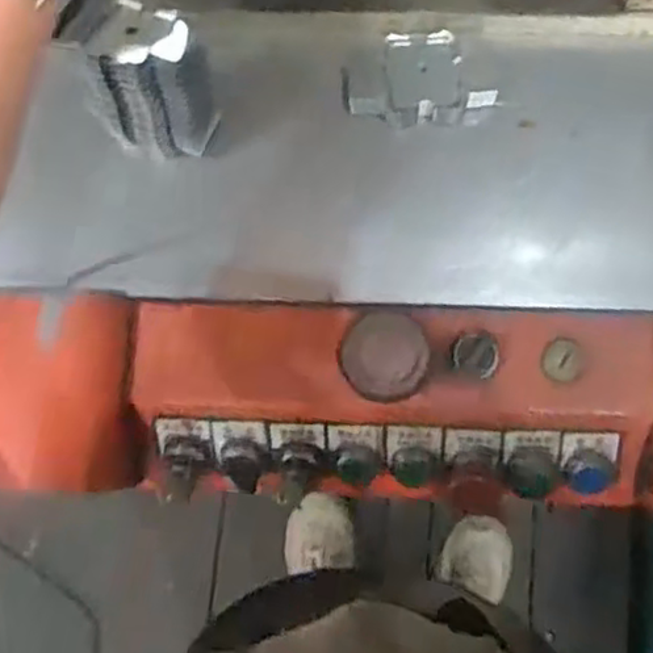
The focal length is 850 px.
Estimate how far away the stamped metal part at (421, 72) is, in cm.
60.0
